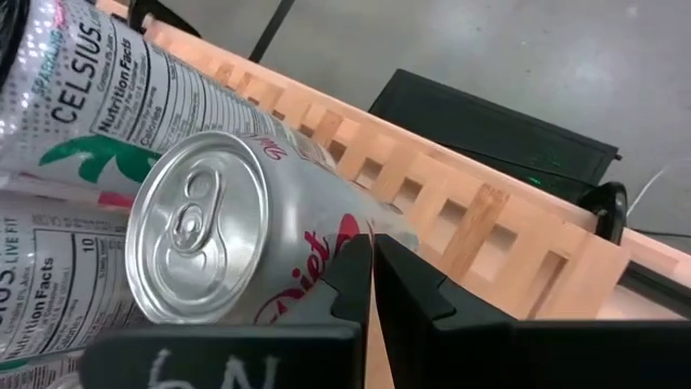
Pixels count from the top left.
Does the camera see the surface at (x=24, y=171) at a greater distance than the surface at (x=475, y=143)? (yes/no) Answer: No
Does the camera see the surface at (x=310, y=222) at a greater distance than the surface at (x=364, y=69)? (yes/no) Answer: No
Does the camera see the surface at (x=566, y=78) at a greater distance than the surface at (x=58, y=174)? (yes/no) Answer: Yes
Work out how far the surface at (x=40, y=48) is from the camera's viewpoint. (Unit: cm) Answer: 7.8 centimeters
